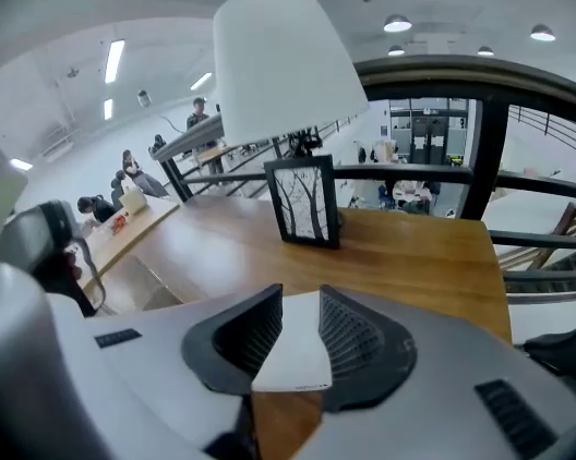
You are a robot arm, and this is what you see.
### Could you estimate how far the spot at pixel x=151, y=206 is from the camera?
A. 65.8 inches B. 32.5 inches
B. 32.5 inches

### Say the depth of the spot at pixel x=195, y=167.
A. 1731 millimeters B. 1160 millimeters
B. 1160 millimeters

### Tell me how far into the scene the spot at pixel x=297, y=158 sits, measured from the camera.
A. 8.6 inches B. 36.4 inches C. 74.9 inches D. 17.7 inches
A. 8.6 inches

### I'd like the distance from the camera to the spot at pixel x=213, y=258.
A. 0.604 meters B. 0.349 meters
B. 0.349 meters

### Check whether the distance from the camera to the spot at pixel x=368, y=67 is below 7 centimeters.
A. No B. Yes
A. No

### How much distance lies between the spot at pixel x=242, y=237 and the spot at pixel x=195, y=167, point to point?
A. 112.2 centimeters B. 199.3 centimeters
A. 112.2 centimeters

